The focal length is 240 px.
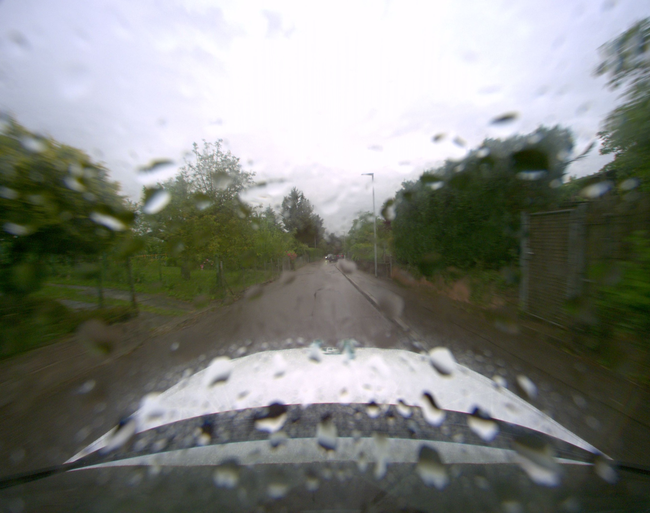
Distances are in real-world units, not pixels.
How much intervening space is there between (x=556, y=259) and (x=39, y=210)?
21.8 feet

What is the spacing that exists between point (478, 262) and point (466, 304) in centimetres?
108

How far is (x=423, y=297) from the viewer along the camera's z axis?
7413mm

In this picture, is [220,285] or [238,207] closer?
[220,285]

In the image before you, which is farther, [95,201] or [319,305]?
[319,305]

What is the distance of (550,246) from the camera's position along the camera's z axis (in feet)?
12.2

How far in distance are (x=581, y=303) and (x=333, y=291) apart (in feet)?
26.6

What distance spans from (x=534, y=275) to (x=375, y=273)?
10699mm

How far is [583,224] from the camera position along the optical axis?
321 centimetres

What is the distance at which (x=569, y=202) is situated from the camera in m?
4.48

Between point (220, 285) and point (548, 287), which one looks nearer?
point (548, 287)

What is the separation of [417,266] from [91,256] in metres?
8.10

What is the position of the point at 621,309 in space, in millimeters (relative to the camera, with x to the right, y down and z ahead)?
(3204, 588, 2668)

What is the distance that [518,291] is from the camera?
432 centimetres

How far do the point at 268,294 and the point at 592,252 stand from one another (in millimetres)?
9069

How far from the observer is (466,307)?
555 cm

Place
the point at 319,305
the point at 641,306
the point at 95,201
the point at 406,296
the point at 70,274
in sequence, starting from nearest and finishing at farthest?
the point at 641,306, the point at 95,201, the point at 319,305, the point at 406,296, the point at 70,274

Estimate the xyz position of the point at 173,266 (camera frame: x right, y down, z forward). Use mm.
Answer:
(-13059, 964, 20343)

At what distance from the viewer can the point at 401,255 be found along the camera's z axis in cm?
961

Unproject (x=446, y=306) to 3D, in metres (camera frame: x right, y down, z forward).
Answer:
(2.93, 1.26, 6.08)

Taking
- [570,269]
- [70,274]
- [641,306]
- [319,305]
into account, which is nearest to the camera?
[641,306]

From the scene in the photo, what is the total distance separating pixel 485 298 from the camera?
16.2 ft

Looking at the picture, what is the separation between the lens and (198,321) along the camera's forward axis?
590 cm
